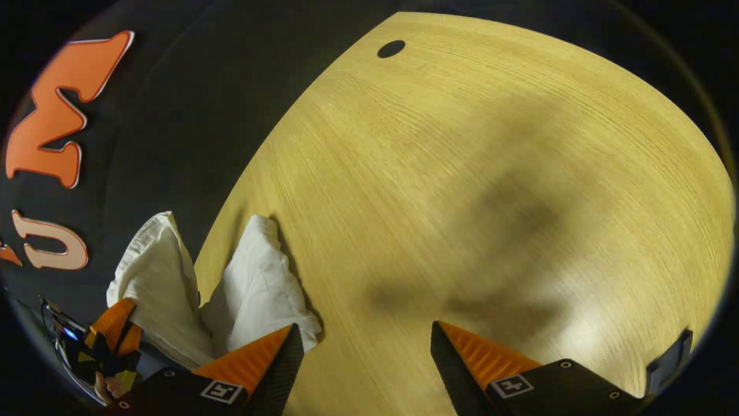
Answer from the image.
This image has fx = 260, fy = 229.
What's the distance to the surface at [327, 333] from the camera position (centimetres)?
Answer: 25.3 centimetres.
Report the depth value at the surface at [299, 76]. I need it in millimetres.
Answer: 449 millimetres.
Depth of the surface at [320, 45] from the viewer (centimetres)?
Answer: 41.0 centimetres.
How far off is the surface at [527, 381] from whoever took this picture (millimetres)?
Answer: 58 millimetres.
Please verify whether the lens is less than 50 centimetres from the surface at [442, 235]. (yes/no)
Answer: Yes.
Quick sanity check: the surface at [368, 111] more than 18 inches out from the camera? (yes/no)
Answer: No.
